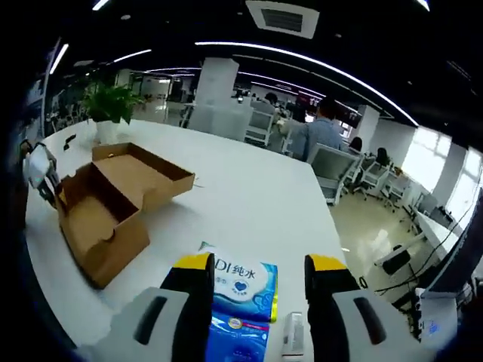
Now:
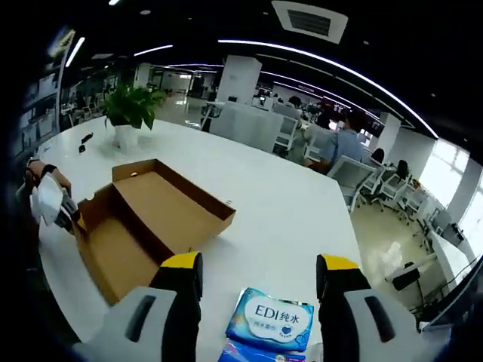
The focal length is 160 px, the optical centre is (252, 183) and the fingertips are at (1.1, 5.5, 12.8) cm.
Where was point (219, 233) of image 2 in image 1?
[179, 194]
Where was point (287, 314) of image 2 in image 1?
[242, 268]
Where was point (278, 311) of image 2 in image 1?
[230, 264]
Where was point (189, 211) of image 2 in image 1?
[156, 180]
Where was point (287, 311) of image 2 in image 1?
[241, 264]
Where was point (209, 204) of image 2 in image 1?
[174, 174]
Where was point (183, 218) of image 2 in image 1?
[149, 184]
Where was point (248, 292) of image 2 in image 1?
[201, 246]
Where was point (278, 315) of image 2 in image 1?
[230, 268]
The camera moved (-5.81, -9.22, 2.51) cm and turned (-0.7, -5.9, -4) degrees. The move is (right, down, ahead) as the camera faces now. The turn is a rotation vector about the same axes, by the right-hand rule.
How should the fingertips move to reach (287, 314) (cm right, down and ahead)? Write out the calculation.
In image 1: (242, 268)
Lens distortion: too large to triangulate
Depth: about 19.0 cm
Right of the camera: about 5.7 cm
Down from the camera: about 21.5 cm
Offset = (right, down, depth) - fingertips = (5.7, 21.5, 19.0) - (1.1, 5.5, 12.8) = (4.6, 16.0, 6.2) cm
Would closing now pinch that exact spot? no
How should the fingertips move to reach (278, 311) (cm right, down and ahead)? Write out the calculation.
In image 1: (230, 264)
Lens distortion: too large to triangulate
Depth: about 19.4 cm
Right of the camera: about 4.1 cm
Down from the camera: about 20.8 cm
Offset = (right, down, depth) - fingertips = (4.1, 20.8, 19.4) - (1.1, 5.5, 12.8) = (3.0, 15.3, 6.6) cm
Would closing now pinch that exact spot? no
